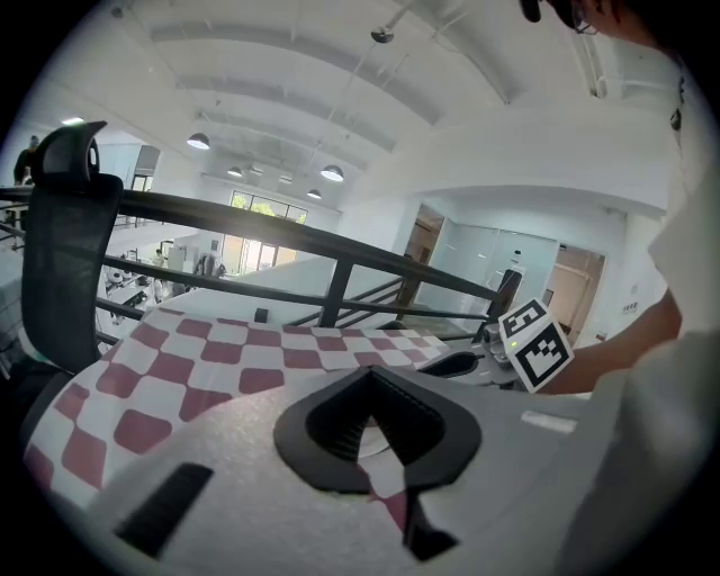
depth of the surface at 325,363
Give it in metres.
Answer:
The camera is 0.38 m from the surface at 325,363.
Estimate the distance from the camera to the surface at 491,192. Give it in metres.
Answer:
Around 1.76 m.
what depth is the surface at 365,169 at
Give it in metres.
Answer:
It's 4.66 m away.
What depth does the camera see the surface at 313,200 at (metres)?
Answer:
5.72 m.
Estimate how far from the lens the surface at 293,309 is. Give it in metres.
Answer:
That's 2.00 m.
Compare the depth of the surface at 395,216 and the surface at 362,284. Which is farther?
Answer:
The surface at 395,216, I'd say.
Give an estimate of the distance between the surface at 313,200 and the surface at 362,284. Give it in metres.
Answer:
Looks like 4.97 m.
